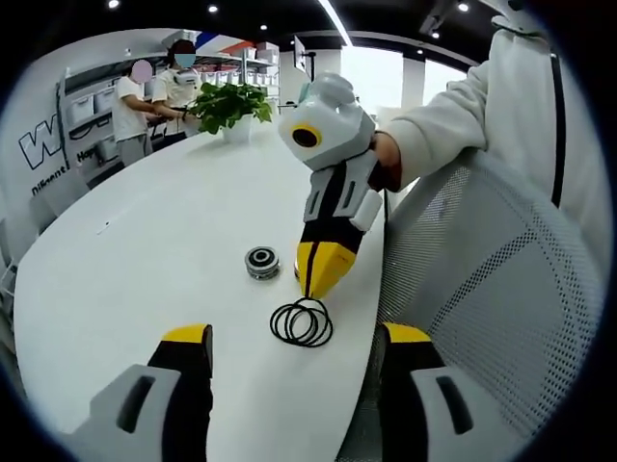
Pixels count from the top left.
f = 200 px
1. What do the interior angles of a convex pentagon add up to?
540 degrees
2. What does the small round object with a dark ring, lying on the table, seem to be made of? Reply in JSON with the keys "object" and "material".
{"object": "small round object with a dark ring", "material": "metal"}
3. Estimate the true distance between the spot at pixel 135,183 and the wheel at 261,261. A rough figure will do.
around 662 millimetres
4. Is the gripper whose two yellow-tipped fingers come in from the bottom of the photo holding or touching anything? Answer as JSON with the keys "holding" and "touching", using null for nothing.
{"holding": null, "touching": null}
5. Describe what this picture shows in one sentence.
A fisheye view over a white table shows a person using a hand-held gripper with yellow tips near some thin black rings, with a plant and two people in the background.
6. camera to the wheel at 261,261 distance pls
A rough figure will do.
around 237 millimetres
